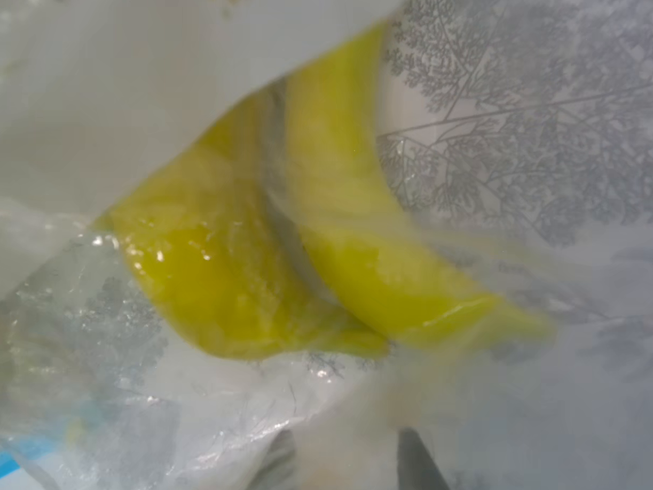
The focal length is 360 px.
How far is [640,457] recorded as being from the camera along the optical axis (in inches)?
4.12

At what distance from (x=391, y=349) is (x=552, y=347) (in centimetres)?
5.3

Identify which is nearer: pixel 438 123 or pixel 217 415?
pixel 438 123

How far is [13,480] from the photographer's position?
190 mm

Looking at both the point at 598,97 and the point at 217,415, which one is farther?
the point at 217,415

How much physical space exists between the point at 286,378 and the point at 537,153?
0.121 metres

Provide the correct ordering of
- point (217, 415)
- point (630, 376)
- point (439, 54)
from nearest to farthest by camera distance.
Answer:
point (630, 376), point (439, 54), point (217, 415)

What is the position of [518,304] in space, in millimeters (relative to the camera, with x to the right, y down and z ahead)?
(65, 19, 118)

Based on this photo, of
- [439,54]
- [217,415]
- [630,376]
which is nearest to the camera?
[630,376]

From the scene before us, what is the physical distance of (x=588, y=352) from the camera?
11.1 centimetres

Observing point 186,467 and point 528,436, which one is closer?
point 528,436

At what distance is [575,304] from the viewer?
0.113 metres

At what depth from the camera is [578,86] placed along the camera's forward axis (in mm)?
116

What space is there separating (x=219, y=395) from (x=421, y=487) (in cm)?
10.6

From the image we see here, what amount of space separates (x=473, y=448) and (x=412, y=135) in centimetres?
10.5

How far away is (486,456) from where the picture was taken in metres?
0.119

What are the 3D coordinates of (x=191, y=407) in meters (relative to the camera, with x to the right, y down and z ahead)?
(-0.058, 0.066, 0.158)

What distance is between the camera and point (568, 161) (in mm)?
116

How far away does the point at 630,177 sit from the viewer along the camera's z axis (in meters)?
0.110

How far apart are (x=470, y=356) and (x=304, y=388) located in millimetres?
65

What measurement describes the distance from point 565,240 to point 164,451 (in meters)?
0.179

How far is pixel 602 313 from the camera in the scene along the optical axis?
11.0 cm

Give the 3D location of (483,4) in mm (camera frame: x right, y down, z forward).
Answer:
(57, -81, 127)
